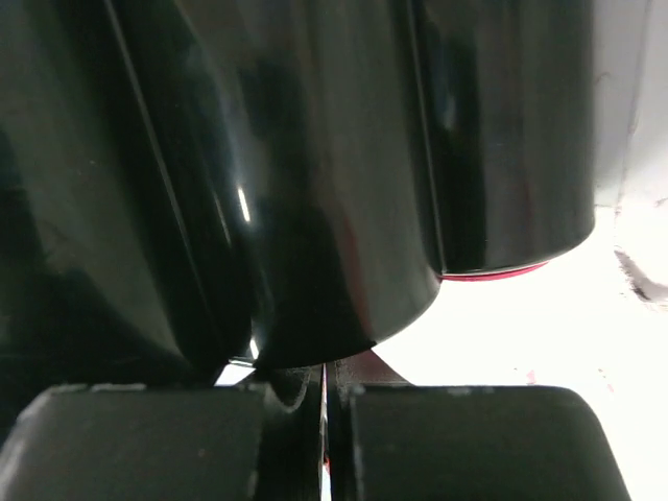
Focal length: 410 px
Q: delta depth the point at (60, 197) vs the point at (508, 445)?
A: 1.3 inches
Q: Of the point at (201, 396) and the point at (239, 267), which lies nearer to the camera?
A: The point at (201, 396)
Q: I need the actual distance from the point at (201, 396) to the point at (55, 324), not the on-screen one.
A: 1.8 inches
